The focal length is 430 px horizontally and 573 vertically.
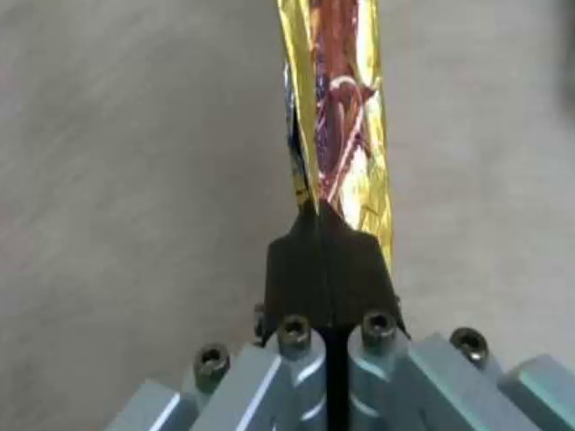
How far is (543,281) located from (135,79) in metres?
0.251

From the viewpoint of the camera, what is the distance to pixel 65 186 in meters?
0.166

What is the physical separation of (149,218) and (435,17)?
189 mm

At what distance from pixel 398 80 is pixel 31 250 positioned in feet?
0.617

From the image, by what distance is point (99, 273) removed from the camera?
168 millimetres

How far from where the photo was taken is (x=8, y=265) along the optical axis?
156 millimetres

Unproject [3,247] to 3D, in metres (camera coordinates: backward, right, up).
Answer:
(-0.156, -0.103, -0.009)

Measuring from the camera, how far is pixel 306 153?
0.136 meters

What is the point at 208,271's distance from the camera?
0.185 meters

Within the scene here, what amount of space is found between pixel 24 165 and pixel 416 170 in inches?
7.36

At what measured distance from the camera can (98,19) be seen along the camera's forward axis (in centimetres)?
17.6

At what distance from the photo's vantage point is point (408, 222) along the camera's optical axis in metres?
0.232

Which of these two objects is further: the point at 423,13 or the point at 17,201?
the point at 423,13

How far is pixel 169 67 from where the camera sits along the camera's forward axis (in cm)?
18.6

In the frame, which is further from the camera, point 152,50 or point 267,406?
point 152,50

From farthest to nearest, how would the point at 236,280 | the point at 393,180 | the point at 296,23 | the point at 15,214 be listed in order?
the point at 393,180 → the point at 236,280 → the point at 15,214 → the point at 296,23

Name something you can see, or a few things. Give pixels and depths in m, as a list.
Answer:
- wrapper (337, 59): 0.135 m

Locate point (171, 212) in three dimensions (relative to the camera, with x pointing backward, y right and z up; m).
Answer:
(-0.181, -0.049, 0.001)
